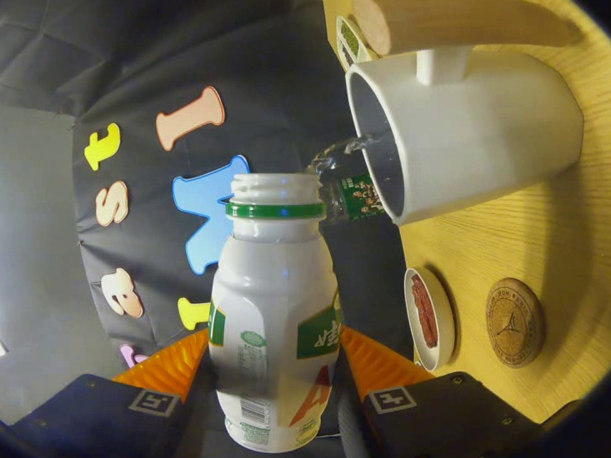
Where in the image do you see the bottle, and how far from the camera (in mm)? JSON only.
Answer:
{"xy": [274, 316], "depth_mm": 90}

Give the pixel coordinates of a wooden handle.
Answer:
(462, 19)

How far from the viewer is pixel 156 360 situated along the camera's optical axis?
0.295 ft

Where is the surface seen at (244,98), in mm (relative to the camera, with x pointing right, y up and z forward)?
(-205, 526, 842)

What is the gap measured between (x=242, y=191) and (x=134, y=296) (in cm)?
113.5

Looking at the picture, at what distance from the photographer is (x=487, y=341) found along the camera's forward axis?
0.214 metres

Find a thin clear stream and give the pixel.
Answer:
[338, 155]

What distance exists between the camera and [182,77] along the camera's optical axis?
87.7cm

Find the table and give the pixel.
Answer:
(603, 241)

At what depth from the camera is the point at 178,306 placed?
2.937 ft

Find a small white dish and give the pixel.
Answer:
[430, 318]

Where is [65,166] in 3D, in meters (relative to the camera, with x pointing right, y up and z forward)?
(-1.331, 0.388, 1.050)

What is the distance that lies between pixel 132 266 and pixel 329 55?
120.0 cm

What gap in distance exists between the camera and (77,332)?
3.216 feet

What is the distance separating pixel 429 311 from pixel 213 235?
27.86 inches

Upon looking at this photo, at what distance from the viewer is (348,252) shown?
0.761 meters

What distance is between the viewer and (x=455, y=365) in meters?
0.311

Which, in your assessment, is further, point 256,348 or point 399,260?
point 399,260

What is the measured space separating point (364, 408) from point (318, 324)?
0.041 m

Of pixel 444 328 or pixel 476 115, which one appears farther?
pixel 444 328

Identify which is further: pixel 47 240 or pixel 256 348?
pixel 47 240

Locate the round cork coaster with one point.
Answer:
[514,322]

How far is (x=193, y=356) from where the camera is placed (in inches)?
3.90
